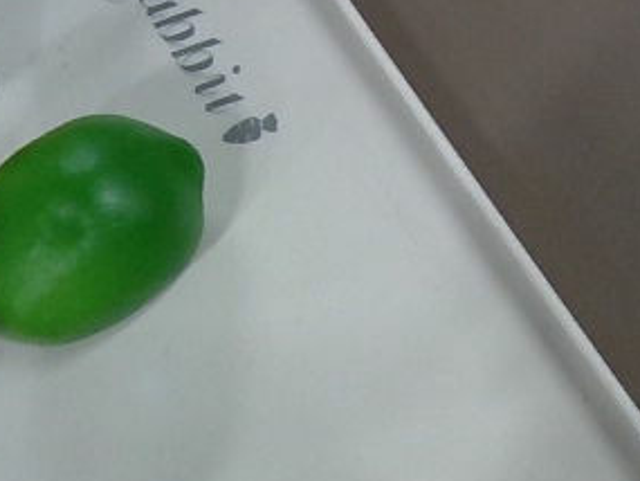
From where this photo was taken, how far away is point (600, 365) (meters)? 0.232 m
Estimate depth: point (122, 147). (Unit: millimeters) 266 mm
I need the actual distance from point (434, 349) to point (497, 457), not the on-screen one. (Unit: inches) 1.2 in
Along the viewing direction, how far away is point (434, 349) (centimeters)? 26.1 cm
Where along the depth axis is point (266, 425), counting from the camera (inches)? 10.9 in
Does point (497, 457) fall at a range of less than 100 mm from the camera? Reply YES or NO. NO
